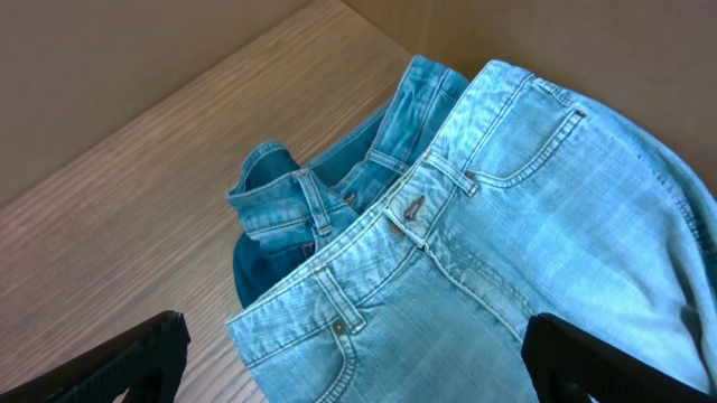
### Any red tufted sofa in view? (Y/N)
N

### Distance from pixel (362, 283) to the waistband at (415, 212)? Use a full sentence.
The distance separating the waistband at (415, 212) and pixel (362, 283) is roughly 66 millimeters.

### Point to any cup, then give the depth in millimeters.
I don't see the cup anywhere in the frame.

